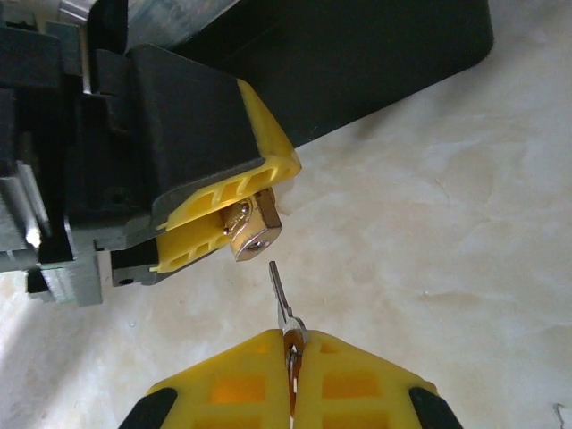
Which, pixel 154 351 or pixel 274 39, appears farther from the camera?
pixel 154 351

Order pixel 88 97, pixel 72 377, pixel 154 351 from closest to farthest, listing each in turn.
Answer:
pixel 88 97
pixel 154 351
pixel 72 377

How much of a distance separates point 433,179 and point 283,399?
119mm

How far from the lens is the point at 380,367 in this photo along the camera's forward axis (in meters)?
0.071

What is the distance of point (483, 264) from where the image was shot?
0.127 m

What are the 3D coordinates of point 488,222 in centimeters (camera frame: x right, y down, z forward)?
(7.6, 0.3, 13.2)

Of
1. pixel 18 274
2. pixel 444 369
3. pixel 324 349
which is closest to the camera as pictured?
pixel 324 349

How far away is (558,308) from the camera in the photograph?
0.111 m

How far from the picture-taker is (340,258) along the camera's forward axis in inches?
6.38

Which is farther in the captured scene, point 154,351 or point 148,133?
point 154,351

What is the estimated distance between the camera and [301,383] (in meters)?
0.066

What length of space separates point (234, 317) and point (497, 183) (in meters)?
0.138

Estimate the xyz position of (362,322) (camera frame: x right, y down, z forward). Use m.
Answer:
(0.031, 0.045, 0.146)

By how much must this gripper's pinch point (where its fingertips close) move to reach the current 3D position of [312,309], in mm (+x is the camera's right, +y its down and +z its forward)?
(10, 8, 68)

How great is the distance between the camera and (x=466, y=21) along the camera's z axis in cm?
13.6

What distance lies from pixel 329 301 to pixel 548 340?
0.080 m

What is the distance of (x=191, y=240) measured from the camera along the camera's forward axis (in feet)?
0.456

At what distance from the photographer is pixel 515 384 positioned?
0.362ft

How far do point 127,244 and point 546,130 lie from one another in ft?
0.505

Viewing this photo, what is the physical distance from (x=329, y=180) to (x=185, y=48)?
90 mm

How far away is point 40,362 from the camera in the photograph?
0.937 feet

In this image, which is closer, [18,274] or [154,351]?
[154,351]

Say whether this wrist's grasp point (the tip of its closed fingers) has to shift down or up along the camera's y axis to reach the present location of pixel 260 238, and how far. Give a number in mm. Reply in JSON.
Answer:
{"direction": "up", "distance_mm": 27}

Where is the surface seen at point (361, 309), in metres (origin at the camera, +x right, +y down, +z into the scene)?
(0.031, 0.040, 0.148)

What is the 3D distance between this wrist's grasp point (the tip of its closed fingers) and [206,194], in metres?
0.051

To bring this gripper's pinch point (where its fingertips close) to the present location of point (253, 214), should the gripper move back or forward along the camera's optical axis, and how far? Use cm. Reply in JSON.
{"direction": "forward", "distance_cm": 3.7}

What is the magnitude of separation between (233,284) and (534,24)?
0.614 feet
